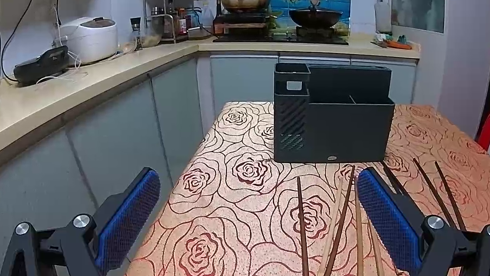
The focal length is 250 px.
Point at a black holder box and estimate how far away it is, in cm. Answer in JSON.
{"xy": [332, 113], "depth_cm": 38.4}
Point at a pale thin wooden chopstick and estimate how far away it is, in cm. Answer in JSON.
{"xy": [359, 266], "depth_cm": 20.9}
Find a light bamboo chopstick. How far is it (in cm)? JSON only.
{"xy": [341, 187], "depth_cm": 34.9}
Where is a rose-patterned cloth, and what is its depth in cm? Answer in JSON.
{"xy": [213, 275], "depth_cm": 21.5}
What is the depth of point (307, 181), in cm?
37.5
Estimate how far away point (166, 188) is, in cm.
100.2
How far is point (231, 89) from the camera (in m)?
1.320
